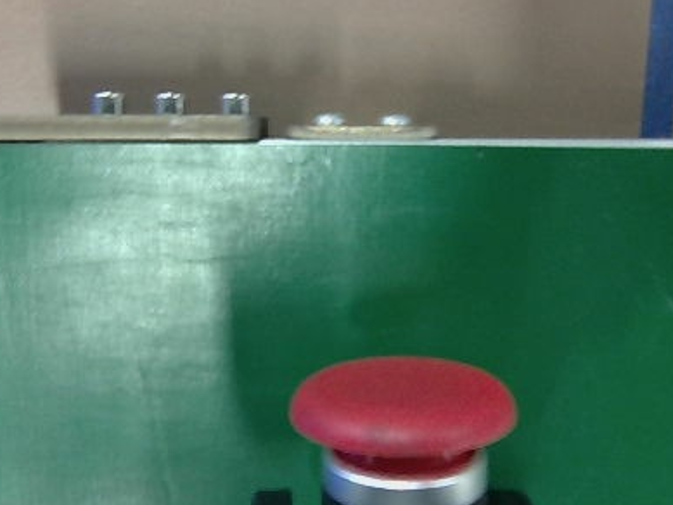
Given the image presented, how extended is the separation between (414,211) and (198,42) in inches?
3.93

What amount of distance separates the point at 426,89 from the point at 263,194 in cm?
8.4

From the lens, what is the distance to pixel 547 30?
9.33 inches

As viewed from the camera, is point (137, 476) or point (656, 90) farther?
point (656, 90)

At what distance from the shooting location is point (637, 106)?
0.240 meters

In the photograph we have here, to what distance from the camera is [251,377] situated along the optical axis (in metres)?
0.186

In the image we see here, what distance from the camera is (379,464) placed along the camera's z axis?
0.136m

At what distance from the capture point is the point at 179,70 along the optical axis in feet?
0.789

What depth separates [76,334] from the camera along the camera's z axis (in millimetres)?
184

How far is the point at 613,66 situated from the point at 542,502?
0.129 meters

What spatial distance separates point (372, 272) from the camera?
18.1 centimetres

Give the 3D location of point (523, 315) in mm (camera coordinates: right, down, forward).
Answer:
(42, 14, 182)

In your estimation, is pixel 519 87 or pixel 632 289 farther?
pixel 519 87

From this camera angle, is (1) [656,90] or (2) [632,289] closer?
(2) [632,289]

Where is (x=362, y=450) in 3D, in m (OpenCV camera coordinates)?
(0.004, 0.033, 0.134)

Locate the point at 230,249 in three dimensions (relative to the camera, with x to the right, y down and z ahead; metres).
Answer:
(-0.024, -0.001, 0.180)

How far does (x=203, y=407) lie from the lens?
187 millimetres

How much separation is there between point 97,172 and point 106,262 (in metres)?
0.020

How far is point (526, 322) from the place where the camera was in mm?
183

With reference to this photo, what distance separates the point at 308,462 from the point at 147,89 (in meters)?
0.123

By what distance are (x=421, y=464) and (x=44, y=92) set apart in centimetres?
17.0
